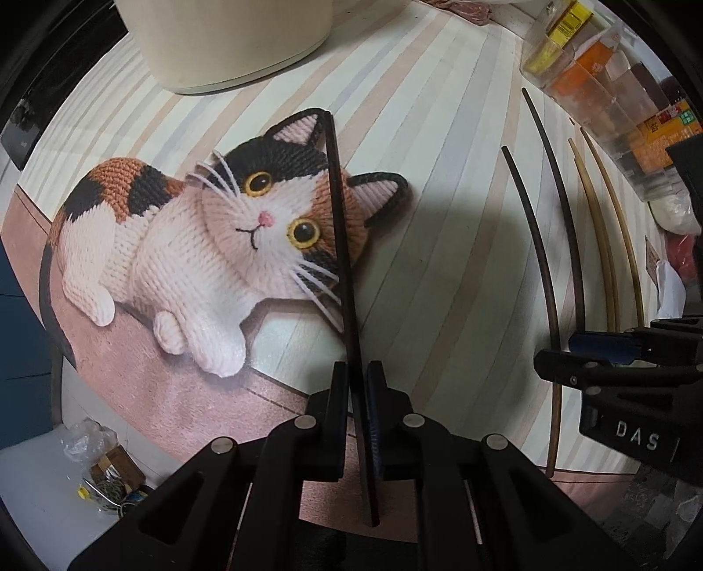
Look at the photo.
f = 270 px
| the spot at <137, 180> observed depth | 12.0 cm |
| depth reading for the spot at <381, 407> | 8.6 cm |
| the spot at <159, 133> range from camera | 12.3 cm |
| the spot at <307, 274> distance from lens | 12.7 cm |
| true distance the spot at <307, 274> to the spot at <194, 94> | 16.4 cm |
